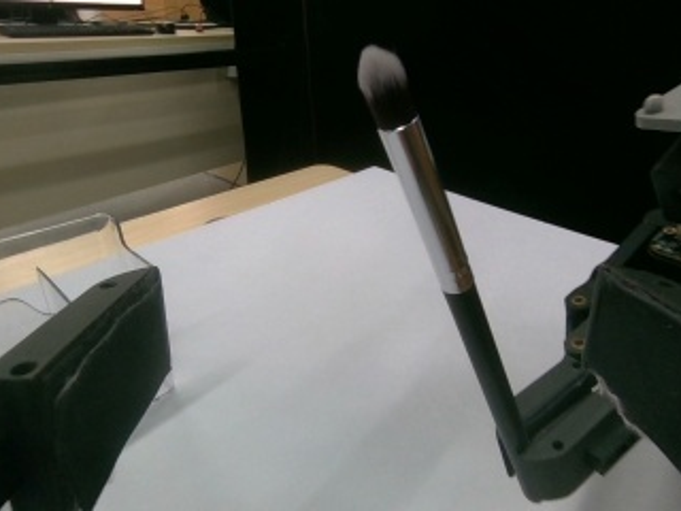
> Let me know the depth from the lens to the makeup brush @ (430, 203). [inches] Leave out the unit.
3.6
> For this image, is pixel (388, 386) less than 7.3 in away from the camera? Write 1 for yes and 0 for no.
0
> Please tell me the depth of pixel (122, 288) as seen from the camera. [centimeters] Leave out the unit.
7.9
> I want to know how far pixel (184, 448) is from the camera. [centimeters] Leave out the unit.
24.9
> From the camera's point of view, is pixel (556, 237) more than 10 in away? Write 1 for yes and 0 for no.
1
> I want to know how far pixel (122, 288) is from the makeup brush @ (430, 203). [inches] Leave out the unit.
2.3
